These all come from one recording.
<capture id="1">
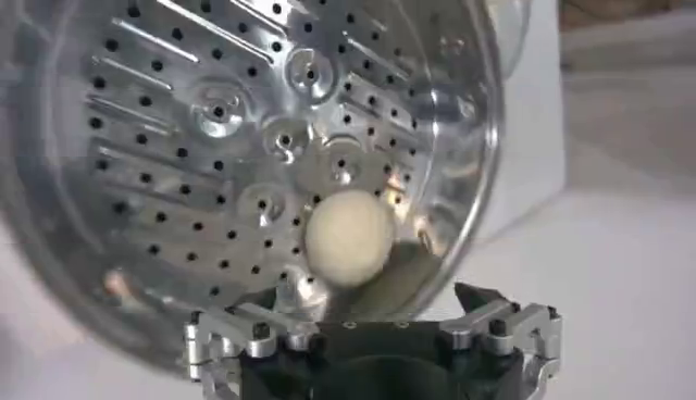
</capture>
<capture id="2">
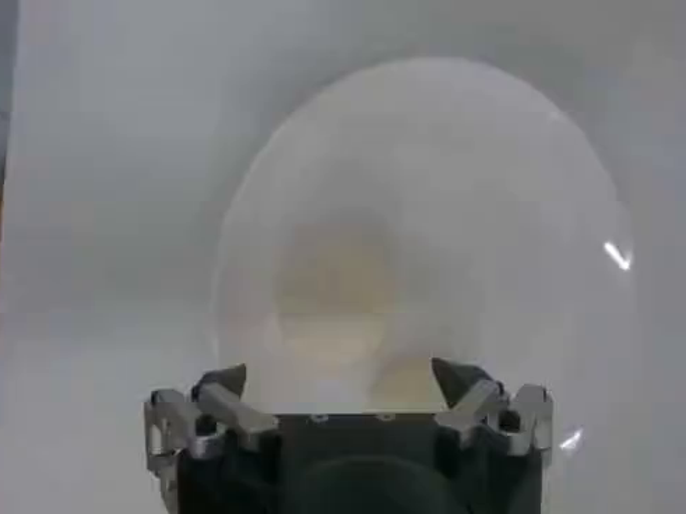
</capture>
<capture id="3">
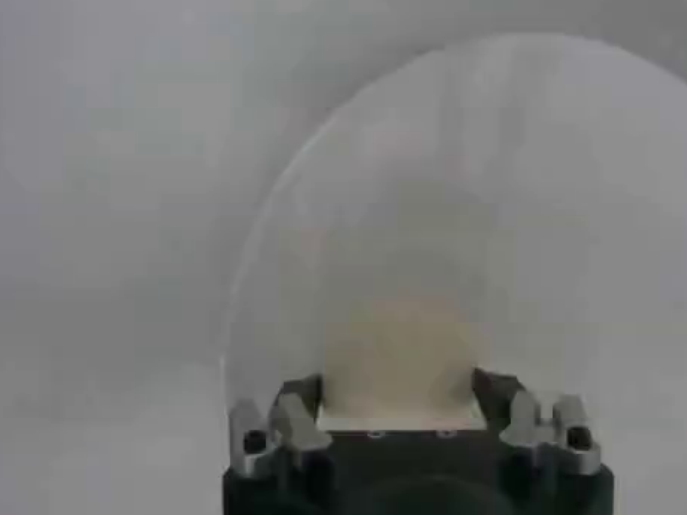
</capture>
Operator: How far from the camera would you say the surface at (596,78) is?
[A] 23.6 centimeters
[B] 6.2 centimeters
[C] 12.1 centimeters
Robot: [A]
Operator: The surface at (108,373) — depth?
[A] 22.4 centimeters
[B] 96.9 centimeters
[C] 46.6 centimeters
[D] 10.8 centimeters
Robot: [A]
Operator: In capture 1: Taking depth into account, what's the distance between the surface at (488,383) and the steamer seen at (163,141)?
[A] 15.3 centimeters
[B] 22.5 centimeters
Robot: [B]
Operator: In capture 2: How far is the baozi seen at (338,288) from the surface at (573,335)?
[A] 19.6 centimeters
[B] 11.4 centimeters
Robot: [A]
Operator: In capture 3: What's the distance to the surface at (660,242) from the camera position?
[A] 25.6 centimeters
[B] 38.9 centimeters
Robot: [A]
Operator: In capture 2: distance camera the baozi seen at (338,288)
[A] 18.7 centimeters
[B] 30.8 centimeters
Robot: [B]
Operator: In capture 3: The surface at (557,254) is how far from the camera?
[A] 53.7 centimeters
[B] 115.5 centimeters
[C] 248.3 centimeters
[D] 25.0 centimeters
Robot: [D]
